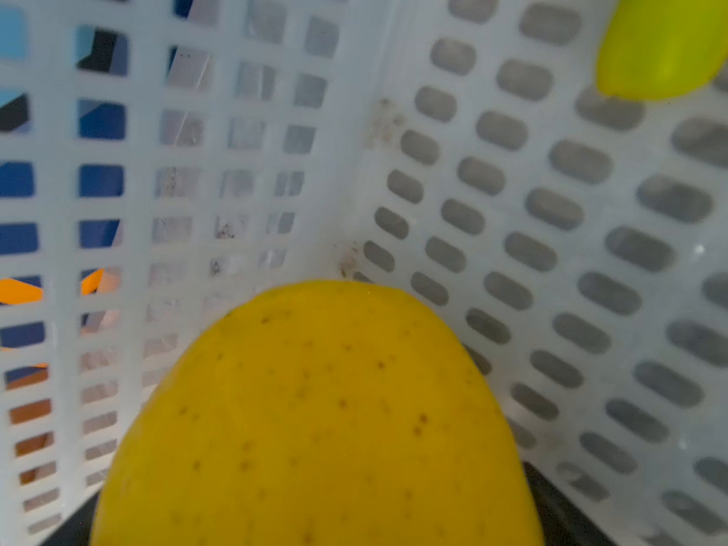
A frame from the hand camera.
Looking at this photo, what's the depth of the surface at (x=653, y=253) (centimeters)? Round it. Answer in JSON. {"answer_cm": 8}
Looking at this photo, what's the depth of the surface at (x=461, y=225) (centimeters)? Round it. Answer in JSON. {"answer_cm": 9}
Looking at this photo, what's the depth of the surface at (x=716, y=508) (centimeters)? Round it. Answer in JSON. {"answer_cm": 8}
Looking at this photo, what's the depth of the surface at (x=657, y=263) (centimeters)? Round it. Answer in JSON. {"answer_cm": 8}
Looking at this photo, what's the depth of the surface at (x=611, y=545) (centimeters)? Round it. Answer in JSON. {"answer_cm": 7}
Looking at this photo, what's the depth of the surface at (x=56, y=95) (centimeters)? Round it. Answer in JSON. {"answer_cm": 6}
